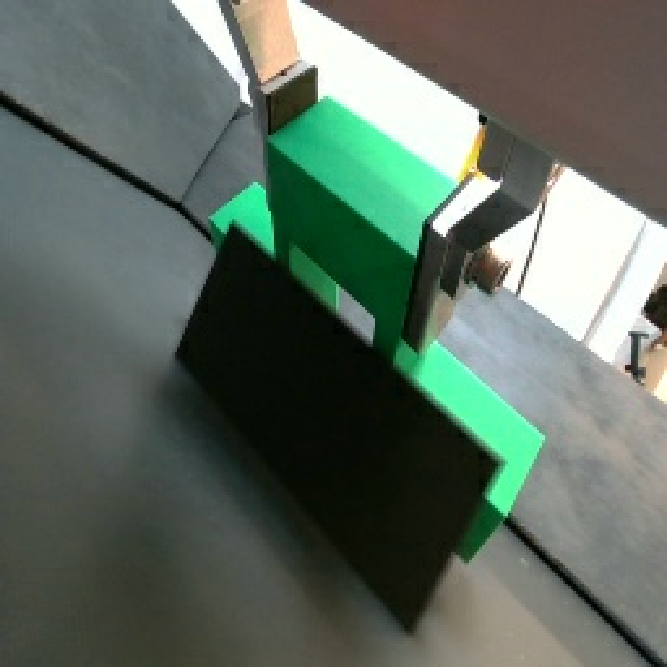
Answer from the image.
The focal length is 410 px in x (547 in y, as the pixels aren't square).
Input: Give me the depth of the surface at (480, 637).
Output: 0.151 m
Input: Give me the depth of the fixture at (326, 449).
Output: 0.140 m
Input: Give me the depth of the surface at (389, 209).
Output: 0.125 m
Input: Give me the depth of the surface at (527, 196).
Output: 0.091 m
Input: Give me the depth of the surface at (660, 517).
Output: 0.330 m
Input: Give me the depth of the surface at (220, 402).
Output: 0.159 m
